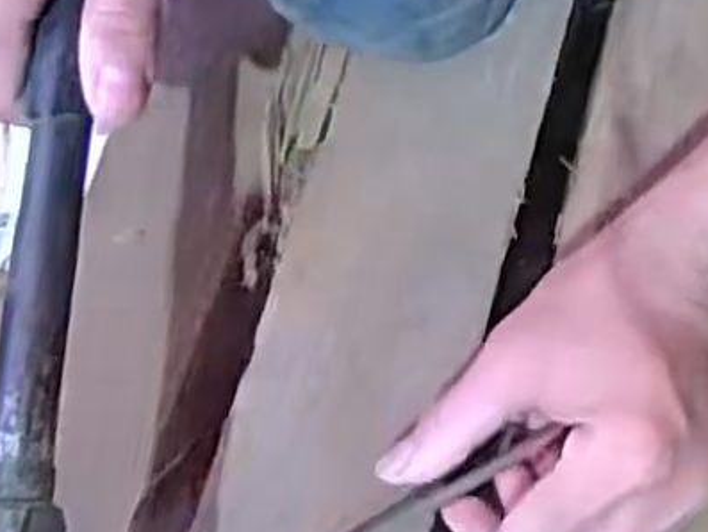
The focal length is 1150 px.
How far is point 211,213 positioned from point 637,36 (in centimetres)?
17.0

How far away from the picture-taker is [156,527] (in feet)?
1.28

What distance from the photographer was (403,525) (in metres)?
0.38

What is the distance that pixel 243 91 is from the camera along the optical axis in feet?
1.40

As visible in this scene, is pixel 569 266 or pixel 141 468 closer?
pixel 569 266

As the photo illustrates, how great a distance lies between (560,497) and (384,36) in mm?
165

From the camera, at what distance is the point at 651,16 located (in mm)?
422

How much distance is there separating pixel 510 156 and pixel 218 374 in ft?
0.41

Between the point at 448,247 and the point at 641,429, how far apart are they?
10.9cm

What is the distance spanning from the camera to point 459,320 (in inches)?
15.49

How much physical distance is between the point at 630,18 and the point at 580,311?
0.486ft

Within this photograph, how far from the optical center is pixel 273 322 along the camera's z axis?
0.40 m

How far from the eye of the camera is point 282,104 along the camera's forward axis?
0.42 metres

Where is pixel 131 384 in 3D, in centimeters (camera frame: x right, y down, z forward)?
(-7.3, 3.9, 40.2)

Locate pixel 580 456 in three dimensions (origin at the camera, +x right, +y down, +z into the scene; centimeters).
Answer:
(6.3, 5.3, 31.7)

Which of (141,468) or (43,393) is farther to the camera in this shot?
(141,468)

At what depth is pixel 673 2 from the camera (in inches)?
16.64

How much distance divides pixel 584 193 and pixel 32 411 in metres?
0.20

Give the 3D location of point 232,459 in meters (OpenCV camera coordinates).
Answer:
(-0.039, 0.063, 0.391)

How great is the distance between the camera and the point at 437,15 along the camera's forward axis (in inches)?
15.35
